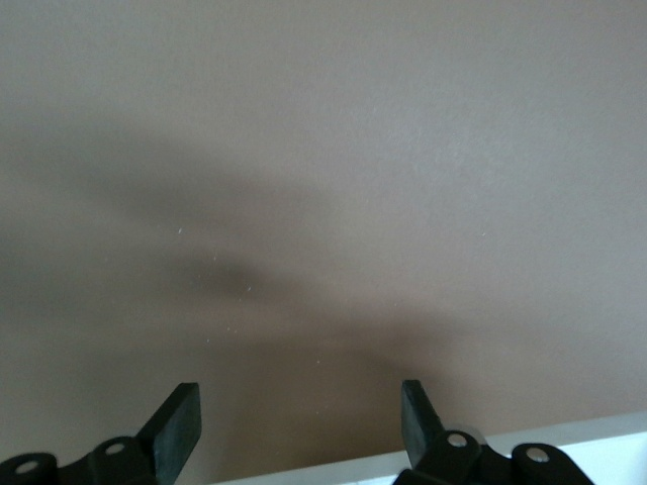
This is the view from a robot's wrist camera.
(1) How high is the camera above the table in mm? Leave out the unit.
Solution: 272
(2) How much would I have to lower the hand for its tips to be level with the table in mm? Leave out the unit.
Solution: 126
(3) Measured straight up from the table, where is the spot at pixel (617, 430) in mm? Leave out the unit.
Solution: 118
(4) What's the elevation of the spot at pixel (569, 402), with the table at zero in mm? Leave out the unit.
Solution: 0
